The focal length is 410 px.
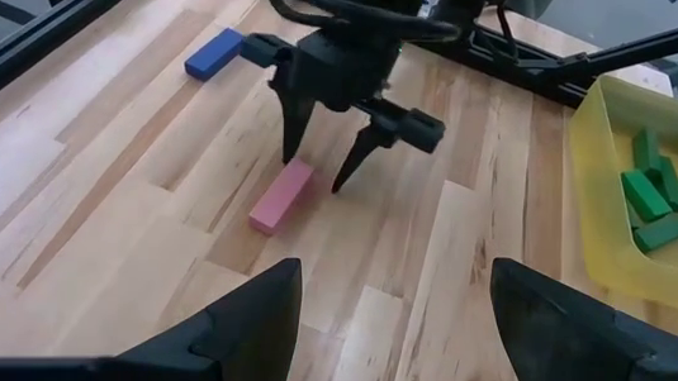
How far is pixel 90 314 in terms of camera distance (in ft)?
0.95

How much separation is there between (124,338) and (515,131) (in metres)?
0.44

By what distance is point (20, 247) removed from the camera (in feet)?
1.01

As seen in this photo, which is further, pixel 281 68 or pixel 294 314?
pixel 281 68

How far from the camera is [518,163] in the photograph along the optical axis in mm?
451

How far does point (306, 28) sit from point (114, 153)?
272mm

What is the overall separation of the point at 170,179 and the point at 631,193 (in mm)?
493

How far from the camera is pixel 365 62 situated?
0.28 m

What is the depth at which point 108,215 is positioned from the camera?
1.098 ft

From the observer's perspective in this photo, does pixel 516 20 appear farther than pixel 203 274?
Yes

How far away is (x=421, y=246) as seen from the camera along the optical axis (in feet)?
1.21

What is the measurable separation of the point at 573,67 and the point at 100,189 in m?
0.53

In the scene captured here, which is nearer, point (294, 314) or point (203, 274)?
point (294, 314)

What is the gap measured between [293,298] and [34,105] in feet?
1.31

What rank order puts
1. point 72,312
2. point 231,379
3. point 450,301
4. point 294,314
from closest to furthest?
point 231,379
point 294,314
point 72,312
point 450,301

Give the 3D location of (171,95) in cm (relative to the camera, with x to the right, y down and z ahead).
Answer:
(-16.4, -9.3, 41.7)

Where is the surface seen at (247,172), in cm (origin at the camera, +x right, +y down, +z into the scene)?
(-8.2, -1.6, 38.1)

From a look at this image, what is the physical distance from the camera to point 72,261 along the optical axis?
12.18 inches

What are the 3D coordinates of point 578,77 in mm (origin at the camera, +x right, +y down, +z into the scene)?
(302, -142, 501)

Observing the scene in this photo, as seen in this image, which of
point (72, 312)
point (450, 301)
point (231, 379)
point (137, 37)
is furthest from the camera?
point (137, 37)

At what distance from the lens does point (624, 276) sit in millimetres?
356

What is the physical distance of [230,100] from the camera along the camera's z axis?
0.43 metres

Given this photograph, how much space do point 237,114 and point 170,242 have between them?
0.15 m
